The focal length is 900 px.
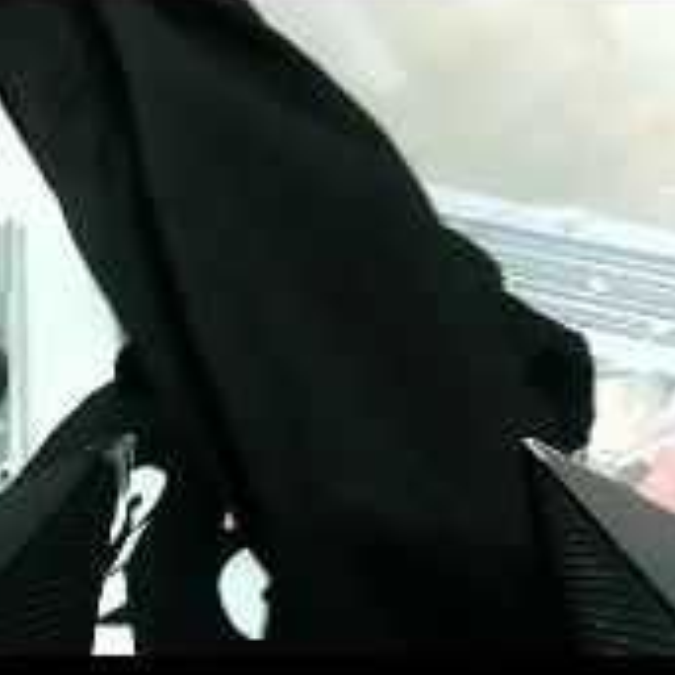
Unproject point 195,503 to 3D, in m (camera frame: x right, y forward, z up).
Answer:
(-0.077, 0.486, -0.090)

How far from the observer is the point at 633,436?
437 millimetres

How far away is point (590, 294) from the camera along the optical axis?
50.4 cm

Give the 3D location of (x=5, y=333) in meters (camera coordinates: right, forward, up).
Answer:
(-0.270, 0.732, 0.003)

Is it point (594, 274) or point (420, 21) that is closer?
point (594, 274)

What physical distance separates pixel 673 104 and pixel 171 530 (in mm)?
394

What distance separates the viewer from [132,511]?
502 millimetres

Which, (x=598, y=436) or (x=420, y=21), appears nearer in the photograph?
(x=598, y=436)

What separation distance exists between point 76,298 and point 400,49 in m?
0.336

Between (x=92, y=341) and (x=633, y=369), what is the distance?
0.420 m

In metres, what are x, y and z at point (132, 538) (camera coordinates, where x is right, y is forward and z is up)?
(-0.112, 0.486, -0.110)

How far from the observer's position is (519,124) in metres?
0.625

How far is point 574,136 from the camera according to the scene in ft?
1.940

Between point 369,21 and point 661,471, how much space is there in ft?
1.730

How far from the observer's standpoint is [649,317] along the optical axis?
0.477 meters

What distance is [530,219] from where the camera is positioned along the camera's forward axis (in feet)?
1.841

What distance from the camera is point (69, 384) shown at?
676 mm

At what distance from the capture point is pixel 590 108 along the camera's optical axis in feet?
1.974

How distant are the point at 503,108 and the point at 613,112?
8.5cm

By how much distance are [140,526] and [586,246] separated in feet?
0.979

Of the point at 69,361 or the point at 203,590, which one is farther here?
the point at 69,361
